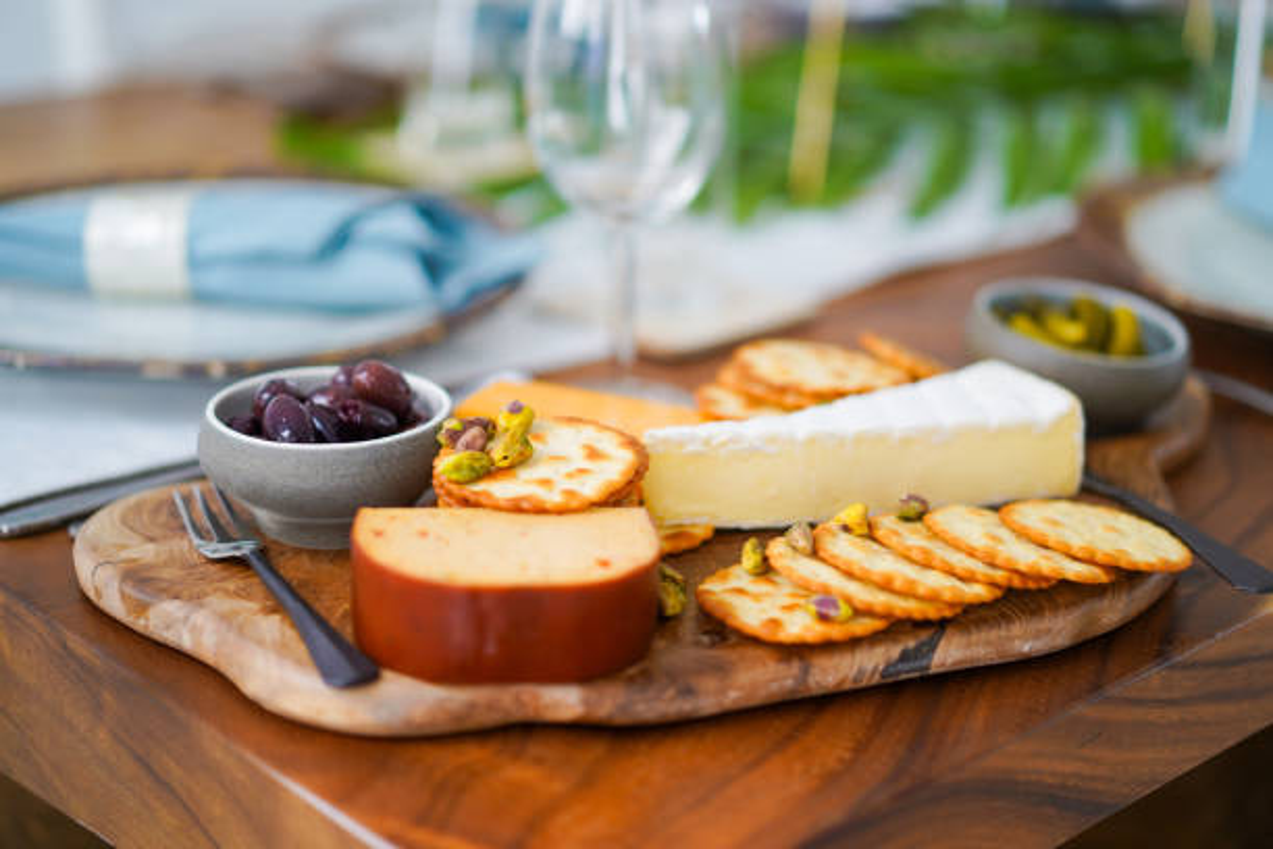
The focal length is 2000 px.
Weighing the white napkin ring @ column 138, row 244 against the small grey bowl @ column 317, row 469 for camera distance, the nearer is the small grey bowl.
The camera sees the wedge of brie cheese @ column 872, row 452 at a depth of 63 cm.
Judging by eye, the silver fork @ column 292, row 602 is 55 cm from the camera.
The depth of the round cracker @ column 556, row 471 is 58 cm.
